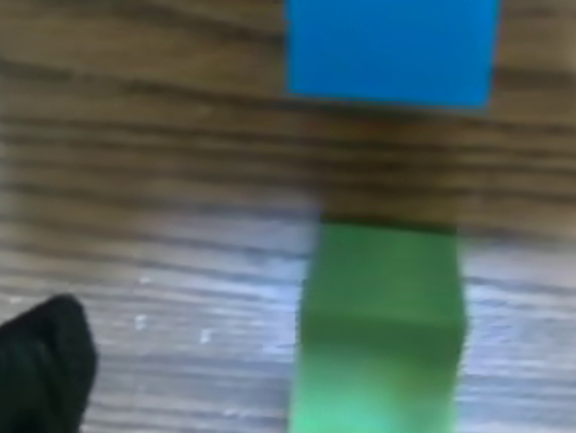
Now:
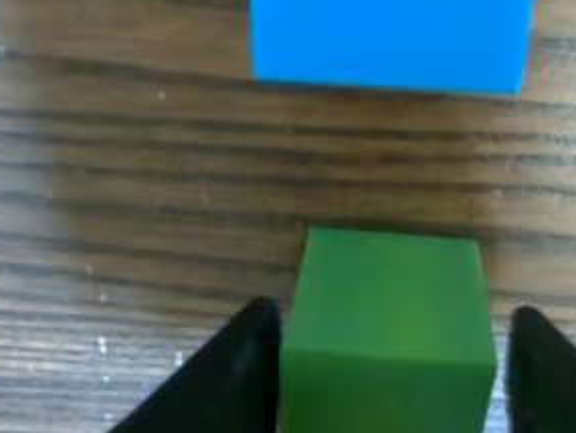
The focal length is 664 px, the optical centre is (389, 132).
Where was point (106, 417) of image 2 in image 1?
[139, 387]
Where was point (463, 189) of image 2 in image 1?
[445, 192]
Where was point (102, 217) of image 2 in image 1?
[148, 211]
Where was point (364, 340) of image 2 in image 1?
[364, 304]
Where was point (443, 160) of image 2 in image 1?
[429, 168]
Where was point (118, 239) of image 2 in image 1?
[160, 230]
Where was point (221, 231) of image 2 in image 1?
[246, 225]
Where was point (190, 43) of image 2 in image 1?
[229, 70]
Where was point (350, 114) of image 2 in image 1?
[355, 129]
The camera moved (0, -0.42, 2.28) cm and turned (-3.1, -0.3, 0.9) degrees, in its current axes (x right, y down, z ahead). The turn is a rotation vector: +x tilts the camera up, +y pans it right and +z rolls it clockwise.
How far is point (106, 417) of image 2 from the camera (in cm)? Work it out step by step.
In image 1: (139, 387)
Lens distortion: small
Without the rotation = (139, 387) rotated by (3.1, 0.3, -0.9) degrees = (151, 350)
Shift in y = 350 − 417 = -67 px
Pixels from centre = 350 − 132 = 218 px
Depth = (focal length × move down − pixels from centre × move ahead) ÷ shift = (664 × (-0.42) − 218 × 2.28) ÷ (-67) = (-278.88 − 497.04) ÷ (-67) = -775.92 ÷ (-67) = 11.6 cm
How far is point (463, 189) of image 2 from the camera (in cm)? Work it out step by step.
In image 1: (445, 192)
Lens distortion: small
Without the rotation = (445, 192) rotated by (3.1, 0.3, -0.9) degrees = (449, 155)
Shift in y = 155 − 189 = -34 px
Pixels from centre = 155 − 132 = 23 px
Depth = (focal length × move down − pixels from centre × move ahead) ÷ shift = (664 × (-0.42) − 23 × 2.28) ÷ (-34) = (-278.88 − 52.44) ÷ (-34) = -331.32 ÷ (-34) = 9.7 cm
